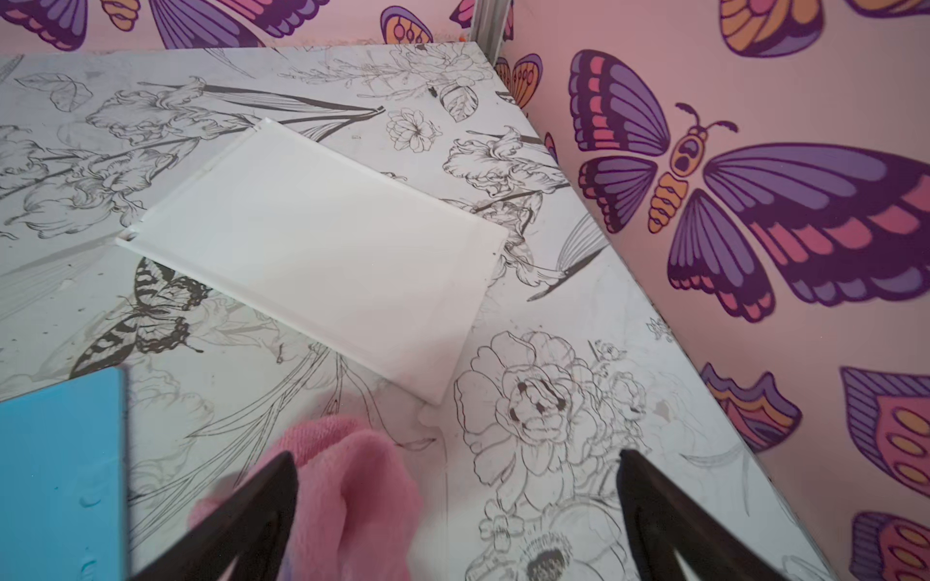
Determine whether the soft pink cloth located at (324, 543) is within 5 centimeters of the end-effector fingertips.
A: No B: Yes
A: No
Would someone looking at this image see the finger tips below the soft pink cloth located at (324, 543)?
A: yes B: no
B: no
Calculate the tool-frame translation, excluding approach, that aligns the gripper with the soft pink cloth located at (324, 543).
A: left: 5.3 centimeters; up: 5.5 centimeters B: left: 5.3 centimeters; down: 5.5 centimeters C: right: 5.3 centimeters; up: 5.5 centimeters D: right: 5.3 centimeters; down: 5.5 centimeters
B: left: 5.3 centimeters; down: 5.5 centimeters
